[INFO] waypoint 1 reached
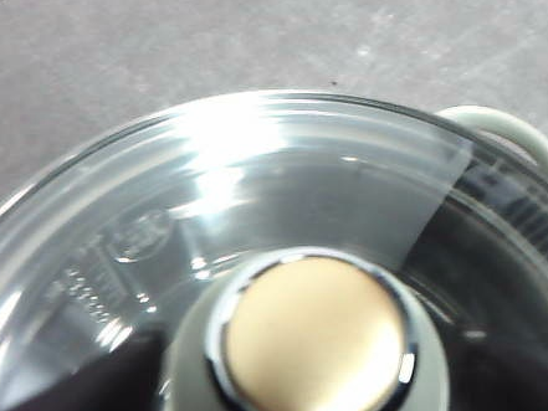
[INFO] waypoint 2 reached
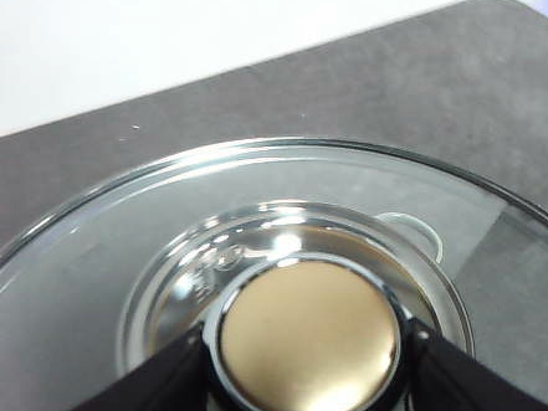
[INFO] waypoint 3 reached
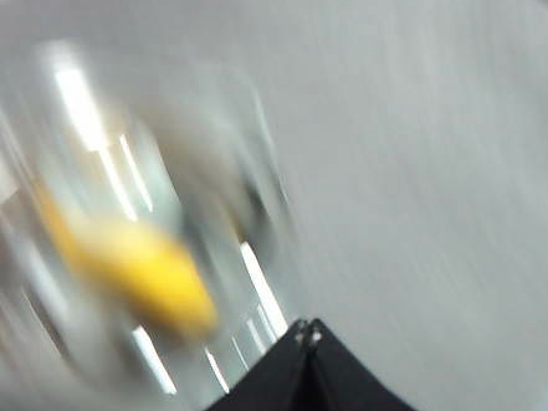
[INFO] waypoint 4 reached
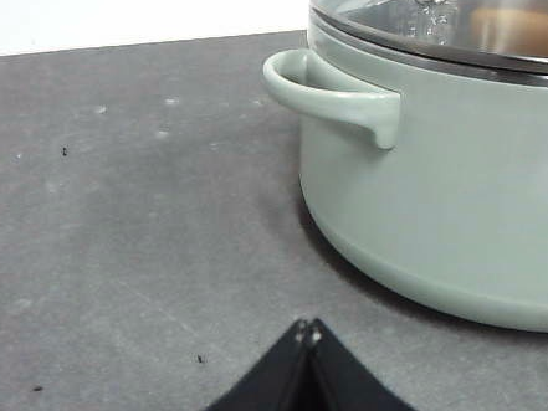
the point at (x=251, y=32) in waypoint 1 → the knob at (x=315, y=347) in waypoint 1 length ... 14.7 inches
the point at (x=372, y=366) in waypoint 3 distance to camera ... 19.2 inches
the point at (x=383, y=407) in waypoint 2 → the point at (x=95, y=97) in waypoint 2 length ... 28.4 inches
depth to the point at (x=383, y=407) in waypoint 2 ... 4.0 inches
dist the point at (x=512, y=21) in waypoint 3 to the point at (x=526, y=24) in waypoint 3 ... 0.8 inches
